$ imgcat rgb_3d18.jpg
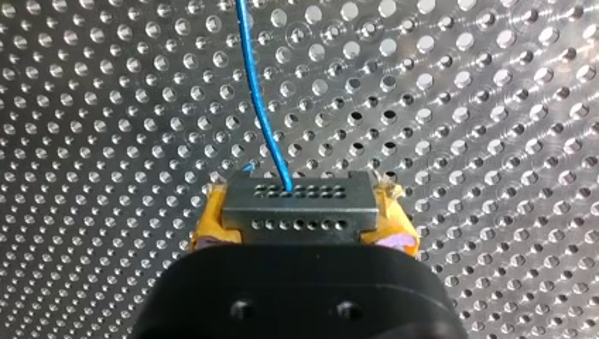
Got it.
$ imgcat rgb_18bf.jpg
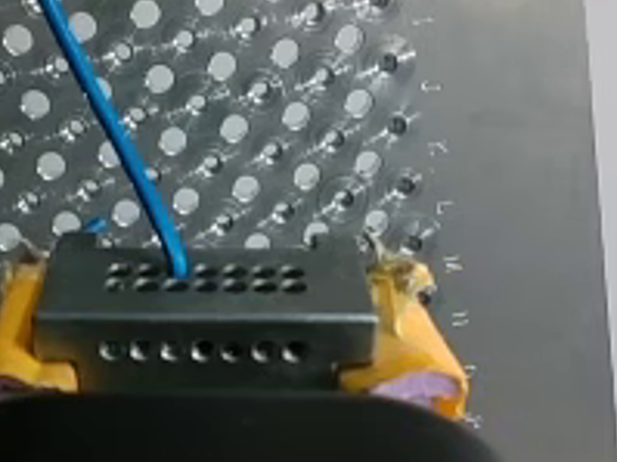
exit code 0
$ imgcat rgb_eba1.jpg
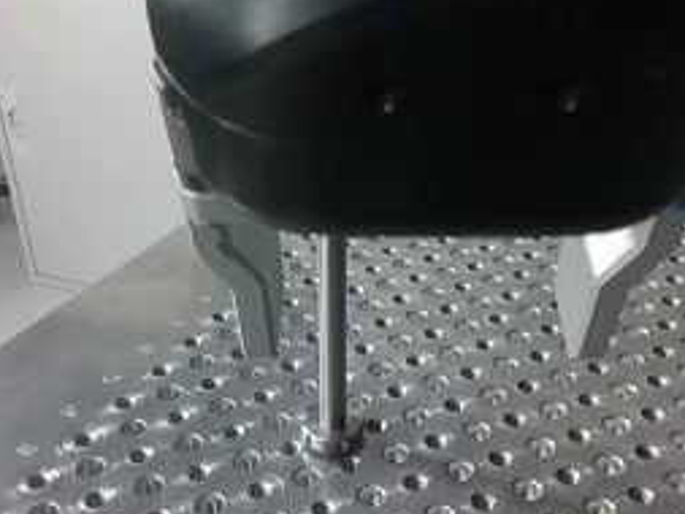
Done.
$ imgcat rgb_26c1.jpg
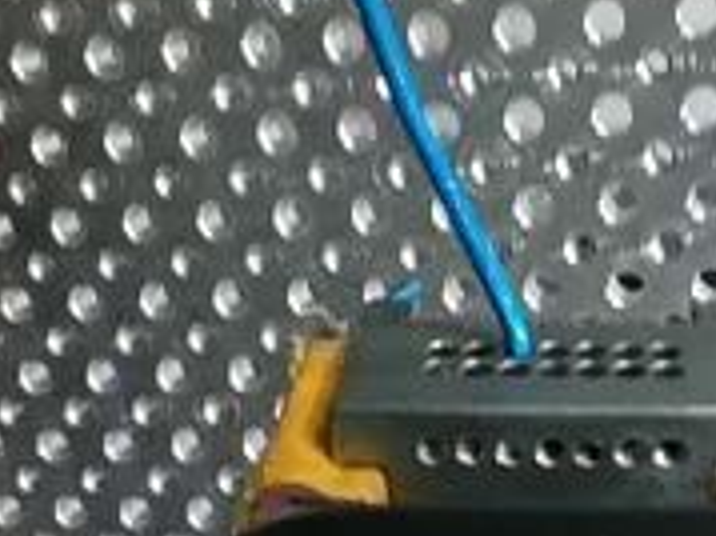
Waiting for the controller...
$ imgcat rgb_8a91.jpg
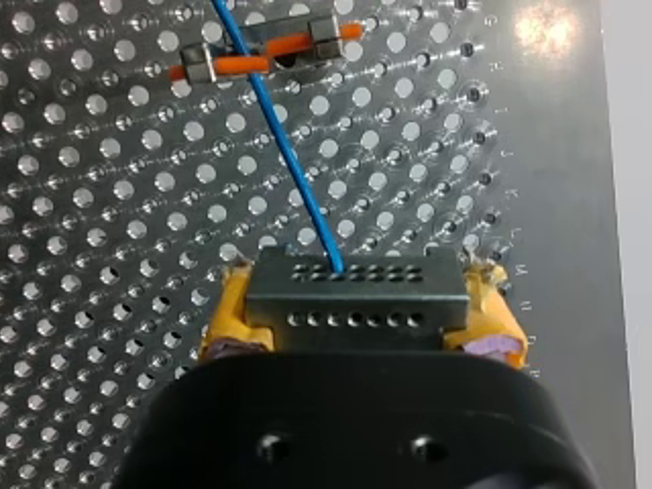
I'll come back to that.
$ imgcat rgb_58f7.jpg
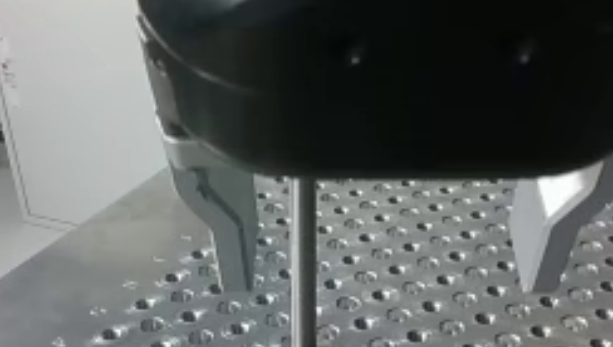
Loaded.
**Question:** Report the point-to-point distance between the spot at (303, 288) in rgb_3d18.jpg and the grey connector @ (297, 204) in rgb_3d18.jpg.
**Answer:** 0.045 metres

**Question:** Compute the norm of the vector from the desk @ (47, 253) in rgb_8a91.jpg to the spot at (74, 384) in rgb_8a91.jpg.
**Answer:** 0.072 metres

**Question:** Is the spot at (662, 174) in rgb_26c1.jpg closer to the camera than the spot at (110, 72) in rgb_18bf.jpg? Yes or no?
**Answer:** yes

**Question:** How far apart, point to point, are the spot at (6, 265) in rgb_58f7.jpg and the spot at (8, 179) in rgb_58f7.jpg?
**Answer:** 0.419 metres

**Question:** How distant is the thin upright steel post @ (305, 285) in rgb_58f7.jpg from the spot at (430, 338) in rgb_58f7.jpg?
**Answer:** 0.059 metres

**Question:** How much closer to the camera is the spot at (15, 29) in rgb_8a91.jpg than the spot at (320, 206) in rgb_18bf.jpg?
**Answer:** 0.048 metres

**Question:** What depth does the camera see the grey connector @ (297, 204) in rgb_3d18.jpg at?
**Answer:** 0.122 metres

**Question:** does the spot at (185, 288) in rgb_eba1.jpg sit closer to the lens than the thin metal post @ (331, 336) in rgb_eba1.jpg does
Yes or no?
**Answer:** no

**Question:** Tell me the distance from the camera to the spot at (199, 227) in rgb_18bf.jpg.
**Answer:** 0.331 metres

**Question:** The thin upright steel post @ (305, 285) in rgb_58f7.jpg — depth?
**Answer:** 0.237 metres

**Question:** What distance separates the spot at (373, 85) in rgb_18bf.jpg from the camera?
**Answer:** 0.324 metres

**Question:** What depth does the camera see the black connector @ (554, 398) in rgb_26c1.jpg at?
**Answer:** 0.122 metres

